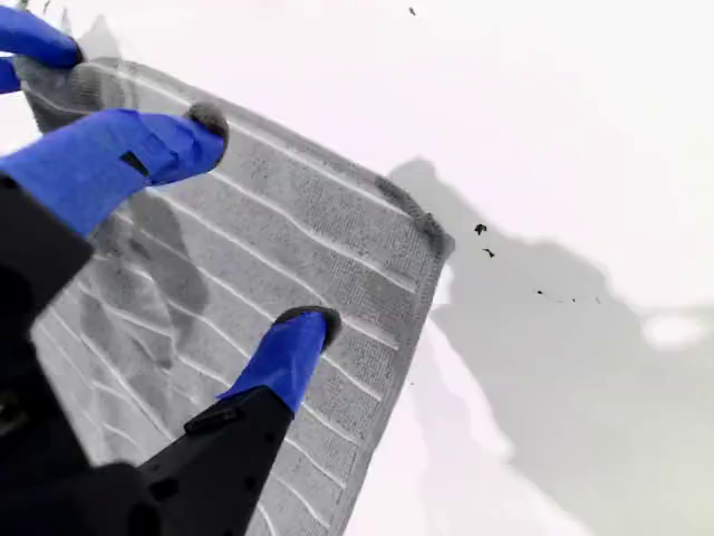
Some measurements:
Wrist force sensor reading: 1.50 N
(1) Does the gap between the lens and pixel x=592, y=143 exceed 20 centimetres? (Y/N)
Solution: N
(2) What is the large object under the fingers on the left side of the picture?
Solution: It is a grey cloth with white stripes.
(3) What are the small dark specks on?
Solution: The small dark specks are on the white surface.
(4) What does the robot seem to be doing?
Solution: It seems to be wiping or handling something on a white surface.
(5) Camera-to-pixel x=422, y=19 range?
Solution: 15.6 centimetres
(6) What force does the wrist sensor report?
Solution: The wrist sensor reports 1.50 N.
(7) please estimate depth for the cloth at x=346, y=240
Solution: 18.3 centimetres
(8) Please identify which of pixel x=450, y=367 and pixel x=580, y=329 is nearest the camera.
Solution: pixel x=580, y=329
